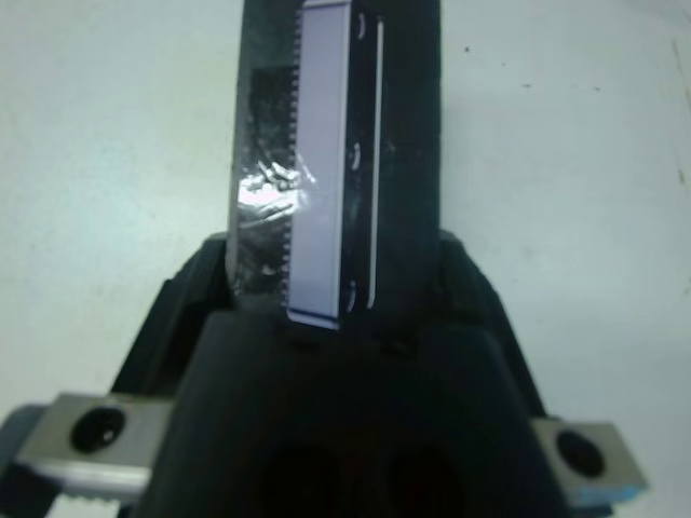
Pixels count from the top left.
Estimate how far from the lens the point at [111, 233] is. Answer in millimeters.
Roughly 117 mm.
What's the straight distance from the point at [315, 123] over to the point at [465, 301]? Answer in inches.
Just about 2.4 in.
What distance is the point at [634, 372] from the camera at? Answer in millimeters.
132 mm, roughly.
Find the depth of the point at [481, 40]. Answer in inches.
Approximately 5.6 in.
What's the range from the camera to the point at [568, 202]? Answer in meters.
The depth is 0.137 m.
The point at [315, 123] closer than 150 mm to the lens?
Yes.
